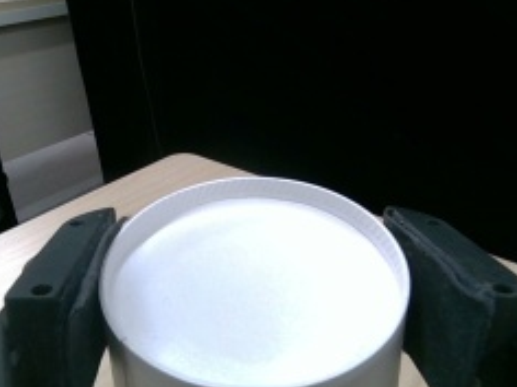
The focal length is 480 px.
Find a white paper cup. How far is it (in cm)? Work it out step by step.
Location: (255, 302)
Edges: (108, 325), (401, 325)
Size in the image = 401 - 108 = 293 px
Real size ~ 4.7 cm
Depth = focal length * real size / size in the image = 480 * 4.7 / 293 = 7.7 cm
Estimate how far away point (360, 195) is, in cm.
120.6
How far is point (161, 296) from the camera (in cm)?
8.5
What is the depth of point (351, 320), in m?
0.079
